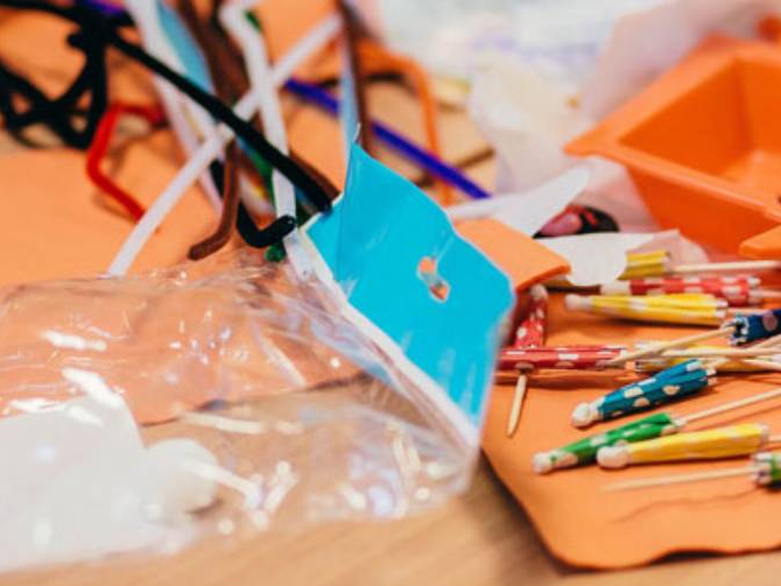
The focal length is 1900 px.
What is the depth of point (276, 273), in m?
0.660
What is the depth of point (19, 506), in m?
0.575
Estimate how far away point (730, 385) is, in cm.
64.6
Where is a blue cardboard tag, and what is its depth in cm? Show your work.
Pixel: (419, 281)
Edge pixels: (349, 161), (485, 410)
Span in pixels = sqrt((485 - 349)^2 + (410 - 161)^2) = 284 px
Real span ≈ 9.1 cm
Distance from the camera = focal length * real span / span in pixels = 1900 * 9.1 / 284 = 60.9 cm
